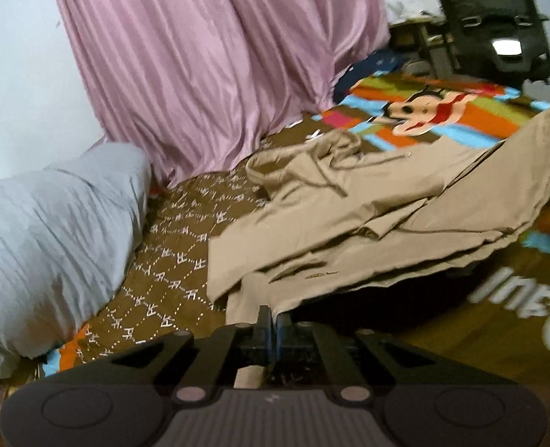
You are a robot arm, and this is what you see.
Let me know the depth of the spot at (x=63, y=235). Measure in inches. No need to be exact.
22 in

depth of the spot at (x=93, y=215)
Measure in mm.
684 mm

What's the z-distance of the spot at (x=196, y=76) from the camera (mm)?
1001 mm

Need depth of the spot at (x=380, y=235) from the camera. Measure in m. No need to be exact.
0.33 m

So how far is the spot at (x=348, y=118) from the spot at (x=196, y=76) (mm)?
625 mm

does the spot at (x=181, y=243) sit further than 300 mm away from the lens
yes

